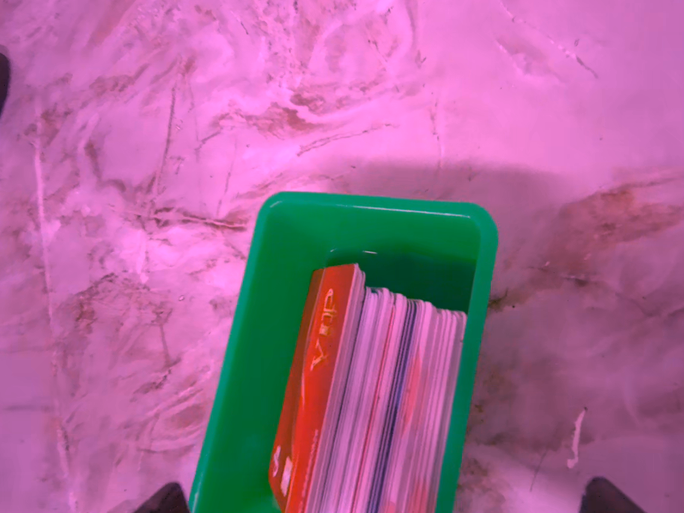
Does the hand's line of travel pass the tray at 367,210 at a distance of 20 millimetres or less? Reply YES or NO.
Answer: NO.
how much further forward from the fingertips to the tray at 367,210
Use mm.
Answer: 74
